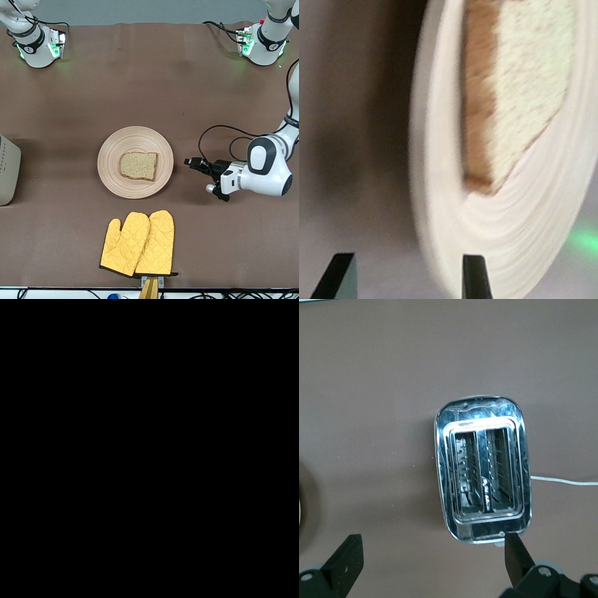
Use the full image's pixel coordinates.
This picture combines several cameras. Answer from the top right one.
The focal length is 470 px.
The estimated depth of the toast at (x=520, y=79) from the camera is 27.4 centimetres.
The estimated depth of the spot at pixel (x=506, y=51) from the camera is 24.6 centimetres.
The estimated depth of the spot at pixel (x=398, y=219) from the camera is 26.7 centimetres.
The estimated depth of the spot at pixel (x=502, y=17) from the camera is 23.1 centimetres.
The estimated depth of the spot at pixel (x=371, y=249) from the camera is 25.2 centimetres.
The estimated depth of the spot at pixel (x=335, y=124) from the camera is 21.0 centimetres.
